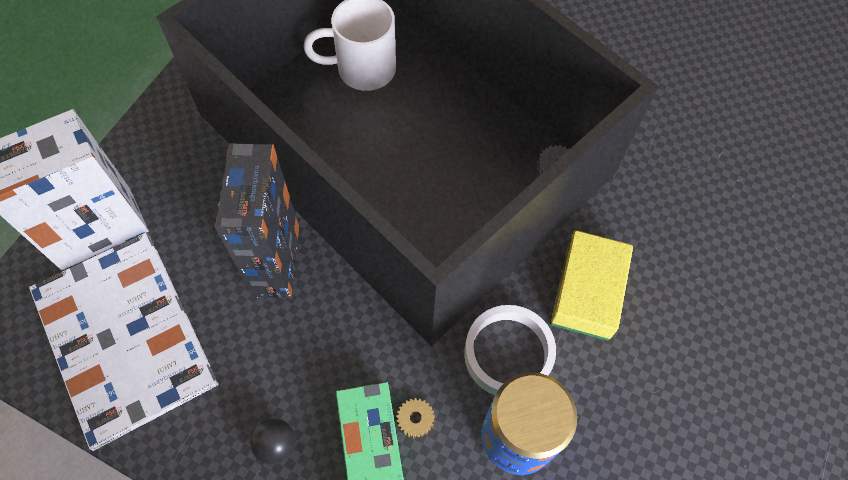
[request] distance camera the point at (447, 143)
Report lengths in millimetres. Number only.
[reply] 867
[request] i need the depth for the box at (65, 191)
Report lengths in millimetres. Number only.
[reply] 692
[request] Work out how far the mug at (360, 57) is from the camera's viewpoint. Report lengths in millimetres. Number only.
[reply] 842
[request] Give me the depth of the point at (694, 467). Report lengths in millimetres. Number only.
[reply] 715
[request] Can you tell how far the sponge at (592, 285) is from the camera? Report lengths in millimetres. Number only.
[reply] 756
